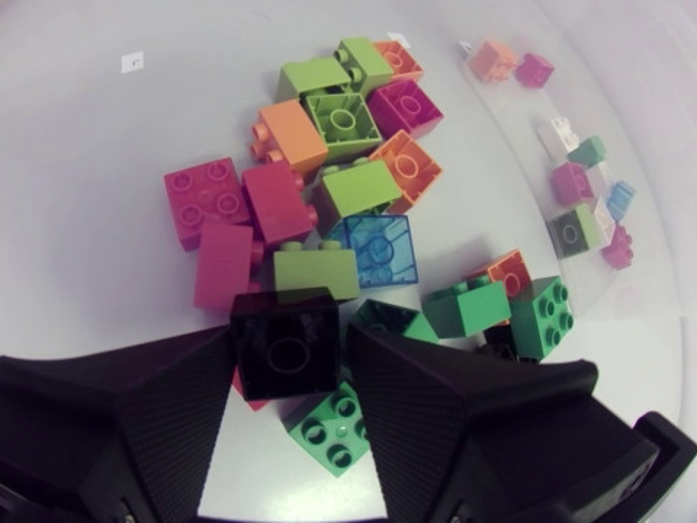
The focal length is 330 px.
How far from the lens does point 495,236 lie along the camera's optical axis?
0.646ft

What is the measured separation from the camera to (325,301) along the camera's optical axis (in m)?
0.100

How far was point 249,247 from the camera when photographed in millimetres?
115

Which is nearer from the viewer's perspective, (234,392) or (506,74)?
(234,392)

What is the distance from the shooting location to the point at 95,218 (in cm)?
12.3

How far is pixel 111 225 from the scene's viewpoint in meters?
0.126

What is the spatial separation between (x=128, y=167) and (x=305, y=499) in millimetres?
186

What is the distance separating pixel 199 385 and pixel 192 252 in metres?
0.076

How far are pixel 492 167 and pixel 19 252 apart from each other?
0.969ft

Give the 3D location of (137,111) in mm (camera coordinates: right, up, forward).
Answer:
(-114, 84, 141)

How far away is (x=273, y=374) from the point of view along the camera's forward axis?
3.94 inches

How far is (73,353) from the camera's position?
4.21 inches

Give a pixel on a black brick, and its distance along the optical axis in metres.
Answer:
(283, 337), 0.096 metres

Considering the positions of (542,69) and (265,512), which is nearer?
(265,512)

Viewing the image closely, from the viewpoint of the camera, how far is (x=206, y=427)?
0.085 meters

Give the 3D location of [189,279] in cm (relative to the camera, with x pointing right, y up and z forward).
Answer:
(-7.0, -0.9, 13.4)

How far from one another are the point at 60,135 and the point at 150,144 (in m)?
0.062

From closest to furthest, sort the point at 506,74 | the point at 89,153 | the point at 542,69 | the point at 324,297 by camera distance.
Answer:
the point at 324,297, the point at 89,153, the point at 542,69, the point at 506,74
